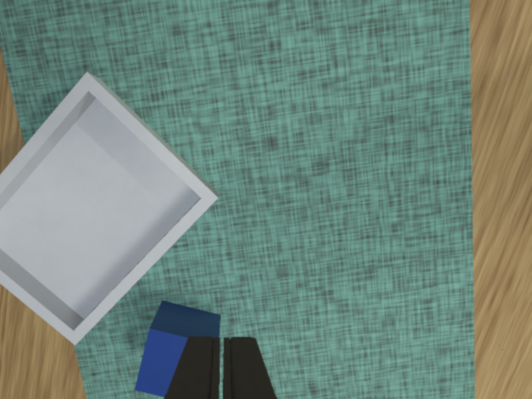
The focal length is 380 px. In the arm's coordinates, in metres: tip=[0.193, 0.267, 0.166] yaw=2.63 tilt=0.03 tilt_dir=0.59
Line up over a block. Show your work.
Block: at (171, 343)
Spot straight below the gripper: (226, 245)
Gap right in the picture ~ -0.027 m
Gap up in the picture ~ -0.043 m
Picture right, in the arm's axes = (cos(yaw), sin(yaw)) = (cos(2.63), sin(2.63)) = (-0.872, 0.490)
Picture up, in the arm's axes = (-sin(yaw), cos(yaw)) = (-0.490, -0.872)
Move = gap right * picture right + gap up * picture up = -0.027 * (-0.872, 0.490) + (-0.043) * (-0.490, -0.872) = (0.045, 0.024) m
Target = tip + move = (0.193, 0.267) + (0.045, 0.024) = (0.238, 0.291) m
Distance to move = sqrt(0.045**2 + 0.024**2) = 0.051 m
Lined up to begin with (within 0.02 m)? 0.051 >= 0.02, so no
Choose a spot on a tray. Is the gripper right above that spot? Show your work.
Tray: at (83, 210)
Spot straight below the gripper: (226, 245)
Gap right in the picture ~ -0.081 m
Gap up in the picture ~ 0.019 m
Picture right, in the arm's axes = (cos(yaw), sin(yaw)) = (cos(2.63), sin(2.63)) = (-0.872, 0.490)
Picture up, in the arm's axes = (-sin(yaw), cos(yaw)) = (-0.490, -0.872)
Move = gap right * picture right + gap up * picture up = -0.081 * (-0.872, 0.490) + 0.019 * (-0.490, -0.872) = (0.061, -0.056) m
Target = tip + move = (0.193, 0.267) + (0.061, -0.056) = (0.254, 0.211) m
Distance to move = sqrt(0.061**2 + (-0.056)**2) = 0.083 m
Lined up (within 0.02 m)? 0.083 >= 0.02, so no
